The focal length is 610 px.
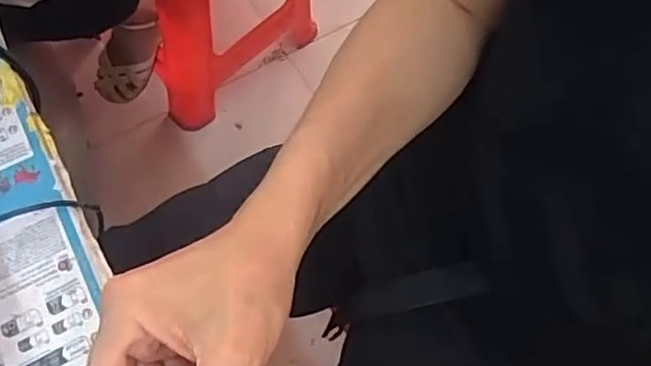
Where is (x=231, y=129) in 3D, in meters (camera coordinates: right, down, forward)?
(-0.194, -0.110, 1.222)

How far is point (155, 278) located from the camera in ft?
0.93

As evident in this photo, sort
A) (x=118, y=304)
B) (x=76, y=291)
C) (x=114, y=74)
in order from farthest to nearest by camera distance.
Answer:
(x=114, y=74)
(x=76, y=291)
(x=118, y=304)

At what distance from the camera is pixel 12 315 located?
1.099 ft

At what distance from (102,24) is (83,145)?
0.825 feet

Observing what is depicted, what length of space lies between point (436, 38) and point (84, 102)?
2.805 ft

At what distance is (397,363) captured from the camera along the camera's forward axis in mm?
505

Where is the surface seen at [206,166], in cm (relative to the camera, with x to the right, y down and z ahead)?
(-23.9, -3.3, 118.3)

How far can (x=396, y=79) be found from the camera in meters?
0.39

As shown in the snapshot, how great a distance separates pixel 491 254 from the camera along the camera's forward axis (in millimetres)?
470

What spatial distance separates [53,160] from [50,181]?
0.045 ft

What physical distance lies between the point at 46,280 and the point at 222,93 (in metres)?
0.92

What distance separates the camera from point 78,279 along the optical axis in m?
0.35

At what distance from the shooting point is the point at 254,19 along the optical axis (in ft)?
5.07

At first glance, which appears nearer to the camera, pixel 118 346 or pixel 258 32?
pixel 118 346

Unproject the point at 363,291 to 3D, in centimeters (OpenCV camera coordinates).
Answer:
(2.8, 8.8, 53.4)

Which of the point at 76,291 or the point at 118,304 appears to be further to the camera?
the point at 76,291

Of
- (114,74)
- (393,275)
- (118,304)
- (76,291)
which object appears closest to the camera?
(118,304)

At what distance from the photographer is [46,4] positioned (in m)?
0.71

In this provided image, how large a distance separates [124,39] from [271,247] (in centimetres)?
84.6

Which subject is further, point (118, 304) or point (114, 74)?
point (114, 74)

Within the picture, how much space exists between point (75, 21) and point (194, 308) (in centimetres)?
67.2

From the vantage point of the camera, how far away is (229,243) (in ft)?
1.00
